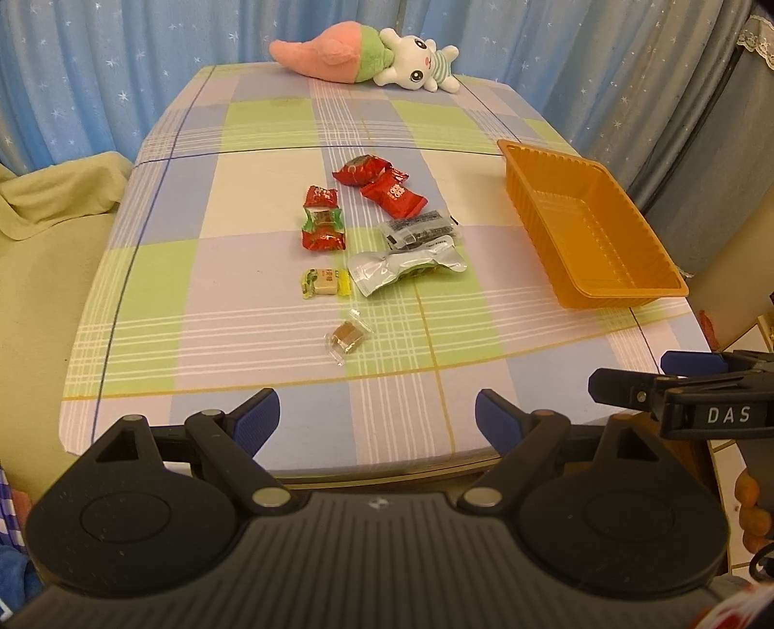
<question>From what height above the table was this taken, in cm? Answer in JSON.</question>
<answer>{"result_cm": 27.6}</answer>
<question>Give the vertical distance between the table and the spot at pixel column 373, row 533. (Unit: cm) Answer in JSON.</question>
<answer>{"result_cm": 21.3}</answer>
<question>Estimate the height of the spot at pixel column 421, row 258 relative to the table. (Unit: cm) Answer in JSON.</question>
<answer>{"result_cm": 2.2}</answer>
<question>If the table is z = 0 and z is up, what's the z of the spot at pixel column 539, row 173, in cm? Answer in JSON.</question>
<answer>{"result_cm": 2.9}</answer>
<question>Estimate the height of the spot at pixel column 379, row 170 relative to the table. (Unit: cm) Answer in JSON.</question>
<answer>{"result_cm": 2.6}</answer>
